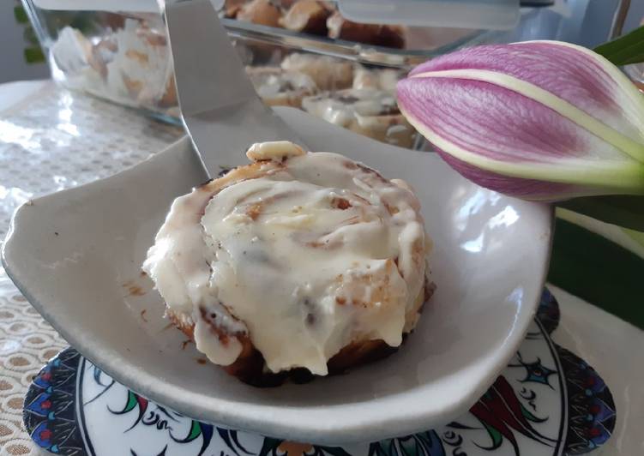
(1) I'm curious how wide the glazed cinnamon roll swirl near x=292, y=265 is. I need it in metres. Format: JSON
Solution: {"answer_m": 0.090}
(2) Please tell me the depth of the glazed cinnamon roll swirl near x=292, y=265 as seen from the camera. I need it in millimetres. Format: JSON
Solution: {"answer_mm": 291}
